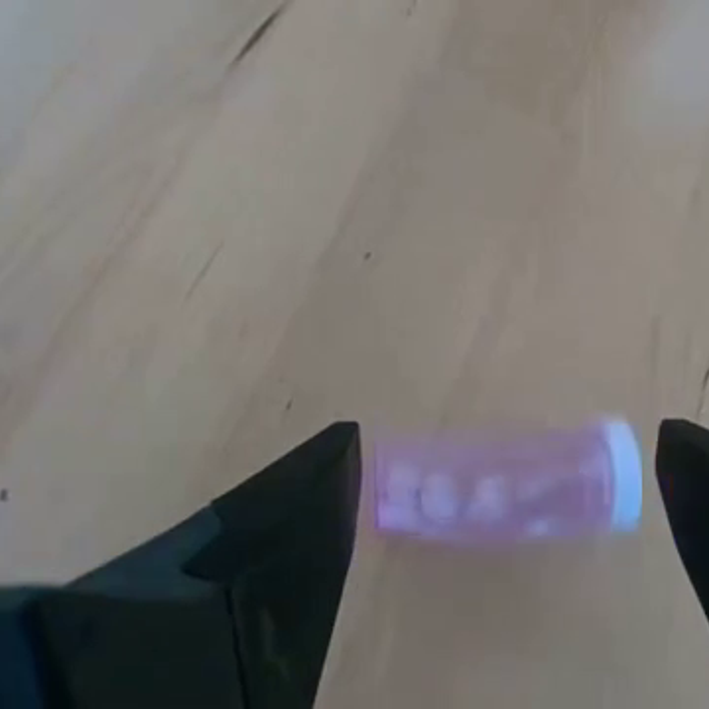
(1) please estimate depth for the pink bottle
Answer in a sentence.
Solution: The estimated depth of the pink bottle from the camera is 16.5 cm.
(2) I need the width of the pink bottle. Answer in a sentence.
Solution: A gripper closing on the pink bottle needs an opening of about 2.5 cm.
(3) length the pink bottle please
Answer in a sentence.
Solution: The longest side of the pink bottle is approximately 6.9 cm.
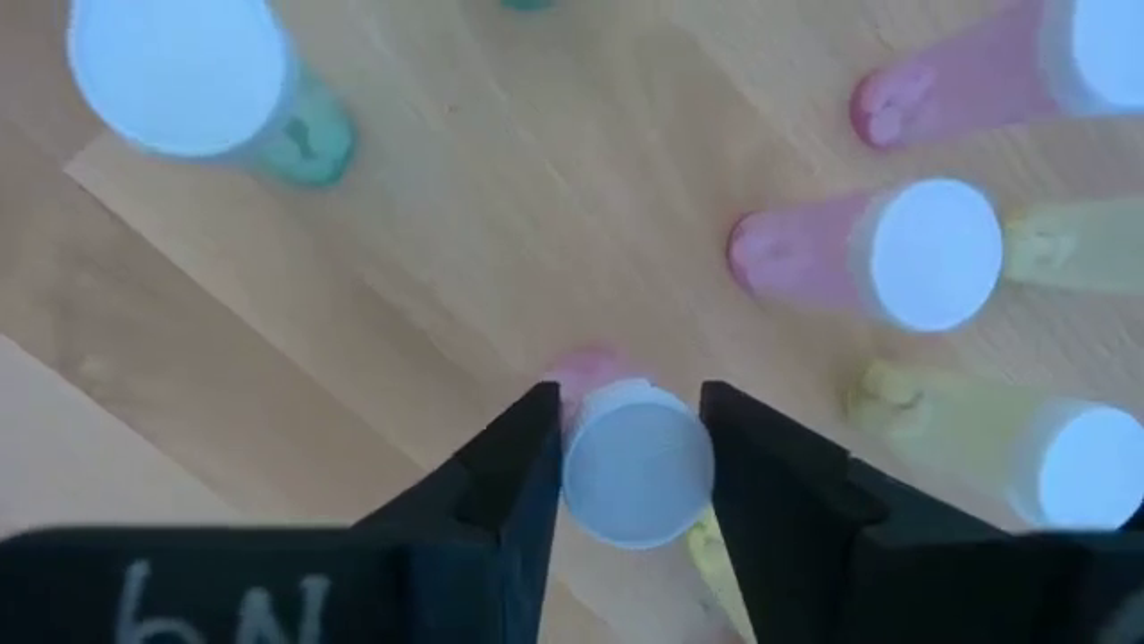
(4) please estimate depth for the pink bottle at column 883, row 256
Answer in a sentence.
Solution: The estimated depth of the pink bottle at column 883, row 256 from the camera is 9.8 cm.
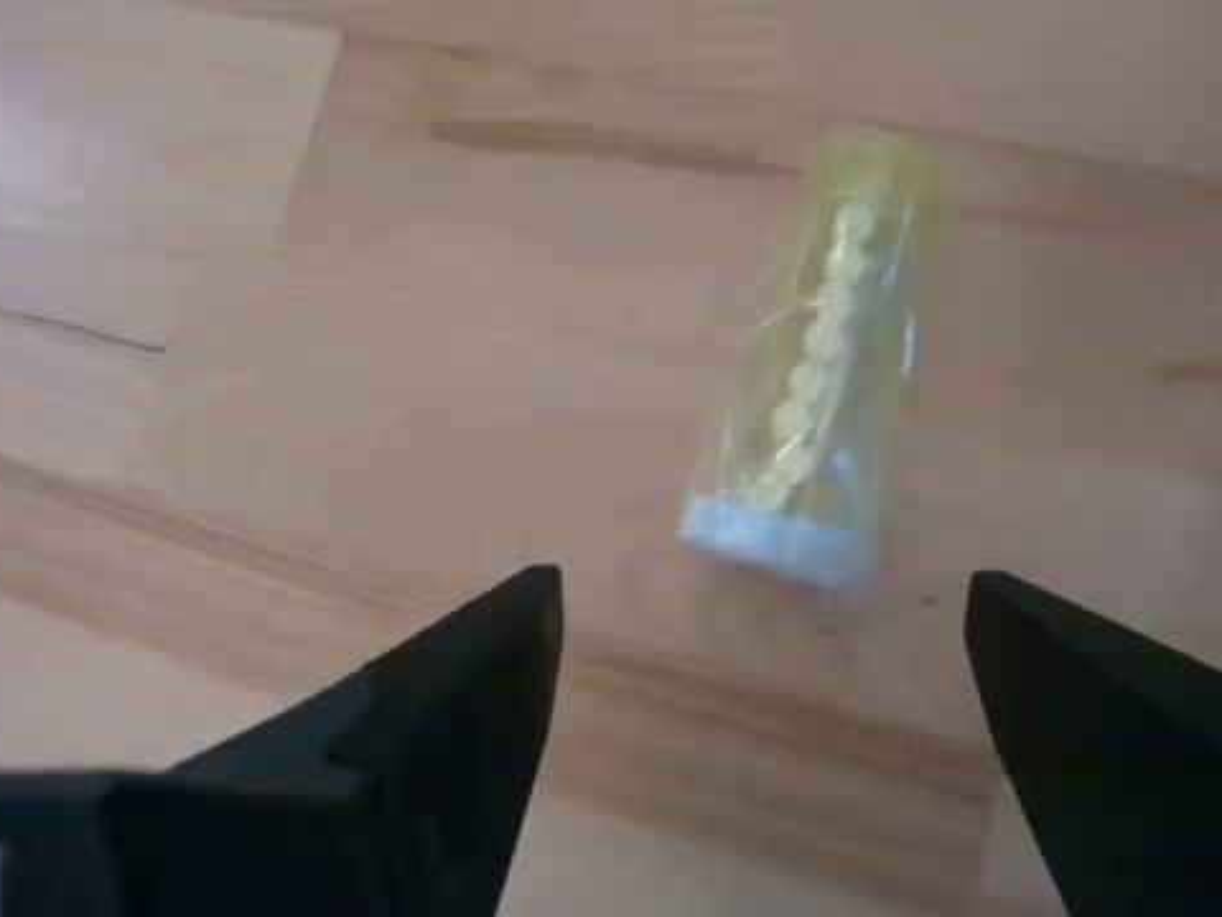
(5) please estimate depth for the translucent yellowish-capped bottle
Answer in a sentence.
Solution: The estimated depth of the translucent yellowish-capped bottle from the camera is 13.1 cm.
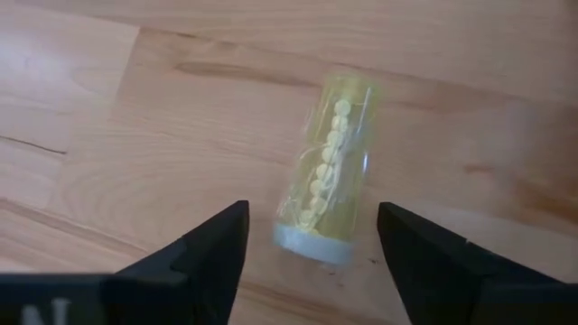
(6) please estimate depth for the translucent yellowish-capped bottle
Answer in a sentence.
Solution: The estimated depth of the translucent yellowish-capped bottle from the camera is 11.3 cm.
